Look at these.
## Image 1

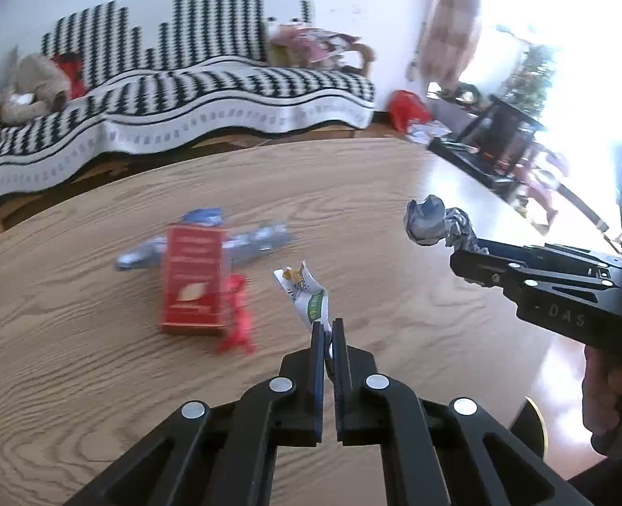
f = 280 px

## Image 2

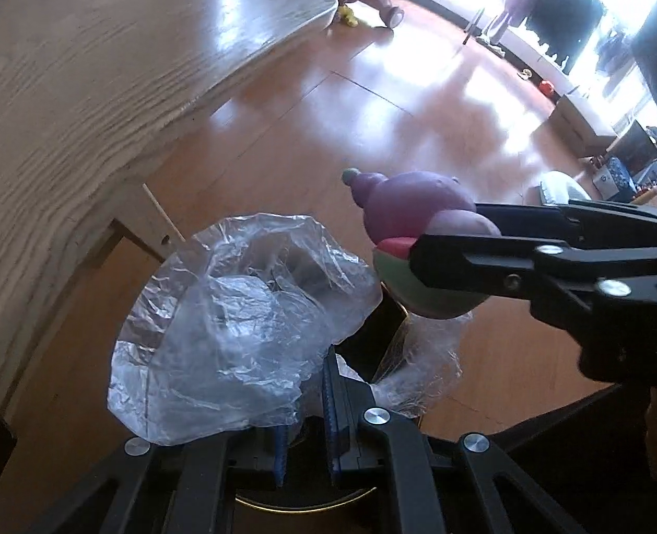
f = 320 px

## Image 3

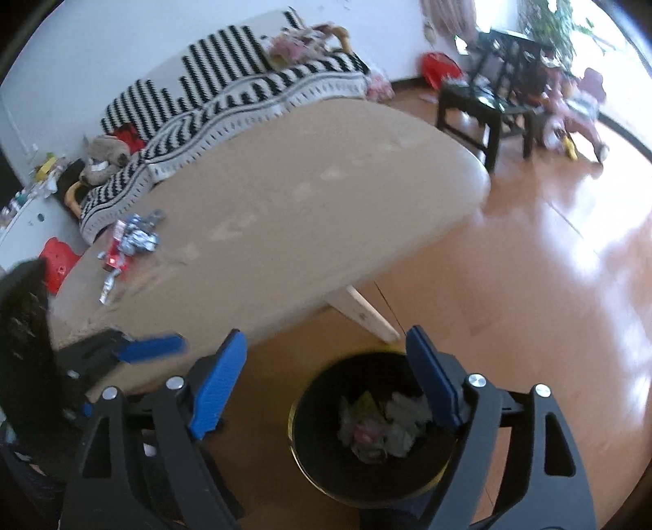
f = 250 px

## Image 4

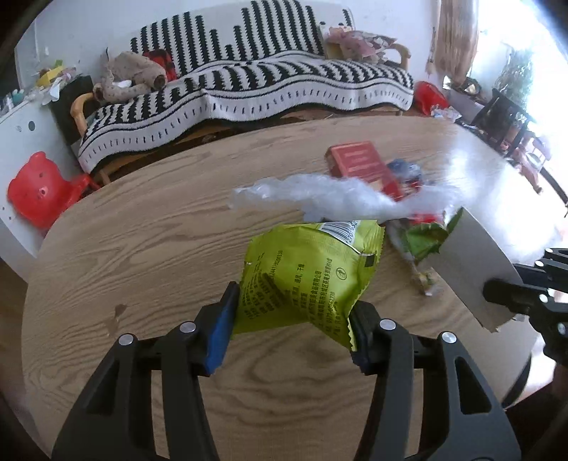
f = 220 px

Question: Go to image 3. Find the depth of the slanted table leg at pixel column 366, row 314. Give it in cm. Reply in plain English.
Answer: The estimated depth of the slanted table leg at pixel column 366, row 314 from the camera is 45 cm.

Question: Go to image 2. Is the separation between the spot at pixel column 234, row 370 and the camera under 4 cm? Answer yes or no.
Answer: No.

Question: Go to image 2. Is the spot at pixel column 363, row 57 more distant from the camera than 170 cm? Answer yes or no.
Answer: No.

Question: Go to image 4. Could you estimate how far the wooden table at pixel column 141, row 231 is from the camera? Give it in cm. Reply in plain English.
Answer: The wooden table at pixel column 141, row 231 lies at roughly 24 cm from the camera.

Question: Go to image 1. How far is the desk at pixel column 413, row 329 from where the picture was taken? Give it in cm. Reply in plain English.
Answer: As far as I can tell, the desk at pixel column 413, row 329 is 25 cm from the camera.

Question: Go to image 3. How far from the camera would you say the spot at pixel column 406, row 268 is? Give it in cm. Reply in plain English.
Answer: As far as I can tell, the spot at pixel column 406, row 268 is 72 cm from the camera.

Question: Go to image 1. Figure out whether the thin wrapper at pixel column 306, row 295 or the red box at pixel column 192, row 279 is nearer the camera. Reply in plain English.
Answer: For the red box at pixel column 192, row 279 versus the thin wrapper at pixel column 306, row 295, closer to the camera is the thin wrapper.

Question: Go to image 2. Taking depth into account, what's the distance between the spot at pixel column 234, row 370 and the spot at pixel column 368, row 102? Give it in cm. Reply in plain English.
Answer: The real-world distance between the spot at pixel column 234, row 370 and the spot at pixel column 368, row 102 is approximately 107 cm.

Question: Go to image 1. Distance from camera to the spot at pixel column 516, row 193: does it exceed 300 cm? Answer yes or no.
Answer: No.

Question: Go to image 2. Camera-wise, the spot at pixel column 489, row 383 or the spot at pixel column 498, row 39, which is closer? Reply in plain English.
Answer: Of the spot at pixel column 498, row 39 and the spot at pixel column 489, row 383, the one nearer the lens is the spot at pixel column 489, row 383.

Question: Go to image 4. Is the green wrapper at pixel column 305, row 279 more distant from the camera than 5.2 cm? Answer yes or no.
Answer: Yes.

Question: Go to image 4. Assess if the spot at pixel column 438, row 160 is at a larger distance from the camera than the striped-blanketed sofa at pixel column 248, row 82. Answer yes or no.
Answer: No.

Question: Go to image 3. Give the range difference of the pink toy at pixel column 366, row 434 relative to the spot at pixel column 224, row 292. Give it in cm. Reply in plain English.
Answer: The depth gap between the spot at pixel column 224, row 292 and the farther pink toy at pixel column 366, row 434 is 20 cm.

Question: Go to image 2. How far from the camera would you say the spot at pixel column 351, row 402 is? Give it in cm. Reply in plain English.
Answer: Measured from the camera, the spot at pixel column 351, row 402 is 9 cm away.

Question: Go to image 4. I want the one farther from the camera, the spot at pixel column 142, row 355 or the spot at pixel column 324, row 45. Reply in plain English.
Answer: Comparing the spot at pixel column 324, row 45 and the spot at pixel column 142, row 355, the more distant object is the spot at pixel column 324, row 45.

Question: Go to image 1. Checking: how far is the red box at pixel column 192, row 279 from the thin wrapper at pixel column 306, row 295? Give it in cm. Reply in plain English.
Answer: The segment joining the red box at pixel column 192, row 279 and the thin wrapper at pixel column 306, row 295 has a length of 10 cm.

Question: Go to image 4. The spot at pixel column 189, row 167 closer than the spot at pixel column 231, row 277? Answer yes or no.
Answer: No.

